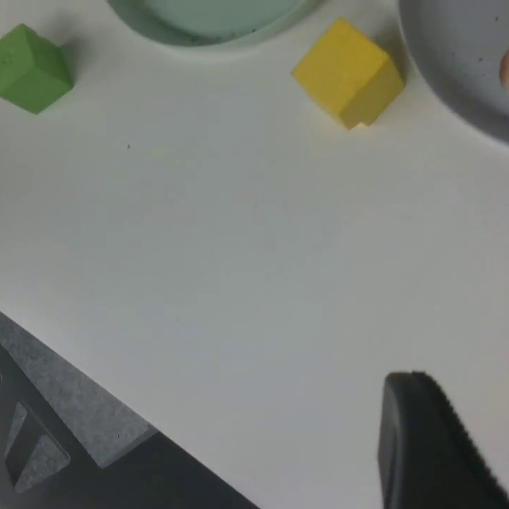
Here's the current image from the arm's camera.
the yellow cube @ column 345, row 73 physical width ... 4.6 cm
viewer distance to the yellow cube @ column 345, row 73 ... 29.7 cm
